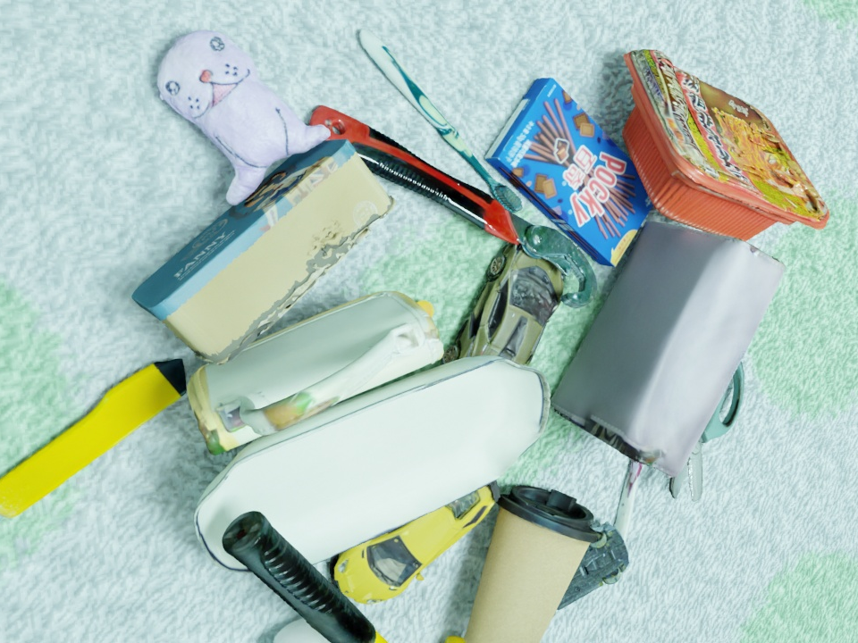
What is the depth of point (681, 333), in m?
0.656
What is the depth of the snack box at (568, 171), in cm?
70.9
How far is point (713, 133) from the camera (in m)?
0.674
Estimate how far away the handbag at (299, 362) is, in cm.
53.7
